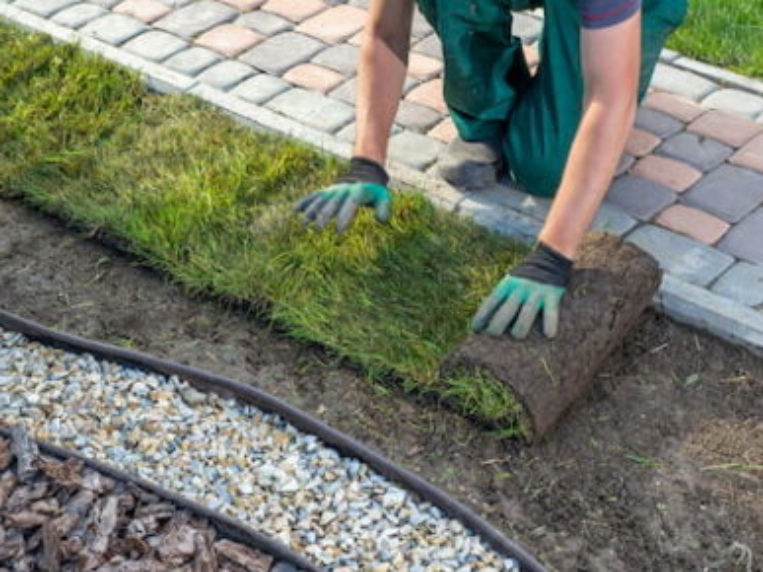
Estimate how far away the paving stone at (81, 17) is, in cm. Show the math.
Edges: (50, 19), (105, 10)
Real size ≈ 25.0 cm
Size in the image = √((105 - 50)² + (19 - 10)²) = 56 px
Focal length ≈ 1260 px
Depth = focal length × real size / size in the image = 1260 × 25.0 / 56 = 562.5 cm
